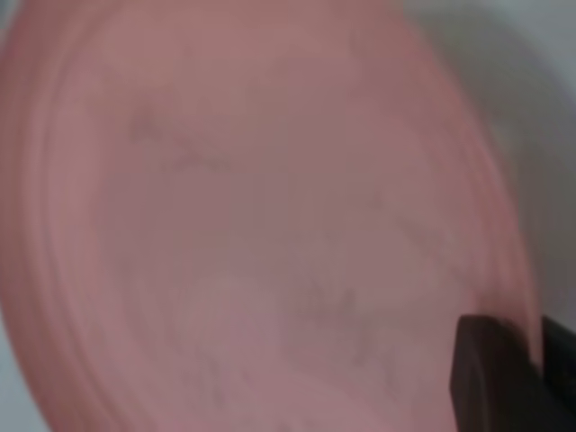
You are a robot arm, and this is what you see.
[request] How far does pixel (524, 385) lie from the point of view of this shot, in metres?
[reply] 0.096
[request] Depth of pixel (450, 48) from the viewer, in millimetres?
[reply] 149
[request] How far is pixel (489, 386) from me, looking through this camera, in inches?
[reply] 3.7
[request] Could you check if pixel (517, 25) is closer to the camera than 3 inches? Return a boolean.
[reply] False
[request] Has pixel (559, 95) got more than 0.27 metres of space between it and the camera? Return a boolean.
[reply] False
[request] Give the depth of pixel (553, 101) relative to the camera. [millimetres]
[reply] 133
